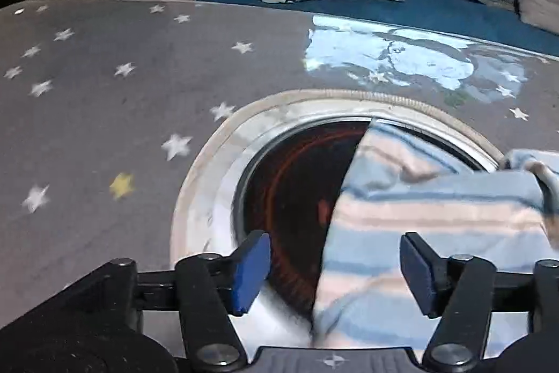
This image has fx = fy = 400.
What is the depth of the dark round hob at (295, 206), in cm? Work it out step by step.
Real size ≈ 7.5 cm
Endpoints: (237, 189), (330, 217)
Size in pixels = sqrt((330 - 237)^2 + (217 - 189)^2) = 97 px
Depth = focal length * real size / size in pixels = 400 * 7.5 / 97 = 30.9 cm
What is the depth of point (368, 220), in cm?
30.1
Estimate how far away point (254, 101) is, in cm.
38.5
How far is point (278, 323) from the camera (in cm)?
22.8
